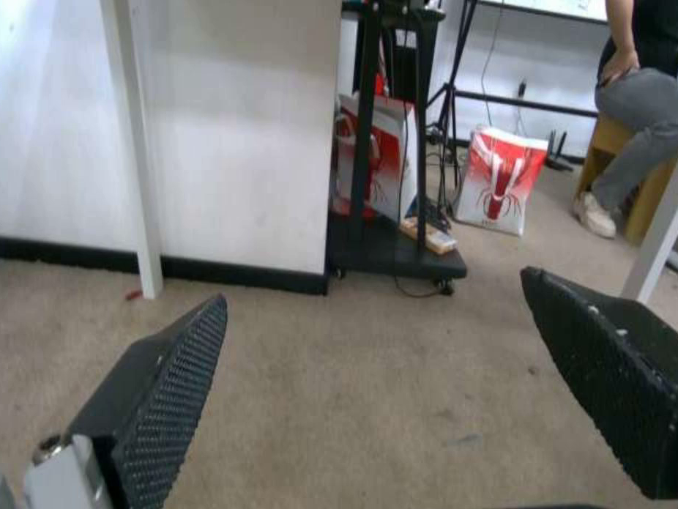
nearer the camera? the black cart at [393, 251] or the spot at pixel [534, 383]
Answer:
The spot at pixel [534, 383].
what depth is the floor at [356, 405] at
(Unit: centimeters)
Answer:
70 centimeters.
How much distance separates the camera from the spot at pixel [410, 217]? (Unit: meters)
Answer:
1.22 meters.
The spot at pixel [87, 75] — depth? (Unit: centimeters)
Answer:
80 centimeters.
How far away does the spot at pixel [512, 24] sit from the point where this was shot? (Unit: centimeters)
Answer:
266 centimeters.
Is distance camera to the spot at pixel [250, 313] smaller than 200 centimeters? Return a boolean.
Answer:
True
